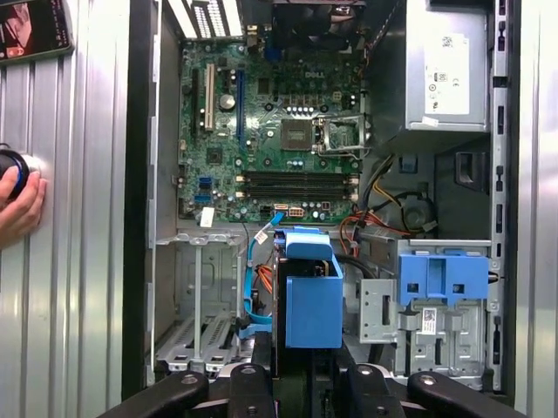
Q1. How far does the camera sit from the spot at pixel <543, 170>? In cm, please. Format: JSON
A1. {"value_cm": 48.8}

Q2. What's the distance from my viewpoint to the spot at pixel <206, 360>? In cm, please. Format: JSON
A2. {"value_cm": 32.7}

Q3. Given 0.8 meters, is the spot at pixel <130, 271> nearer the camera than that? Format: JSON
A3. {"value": true}

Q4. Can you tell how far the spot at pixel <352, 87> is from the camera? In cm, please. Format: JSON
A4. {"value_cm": 46.4}

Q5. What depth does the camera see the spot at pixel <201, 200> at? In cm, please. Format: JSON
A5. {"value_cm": 45.8}

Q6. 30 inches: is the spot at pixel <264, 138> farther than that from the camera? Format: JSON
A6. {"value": false}

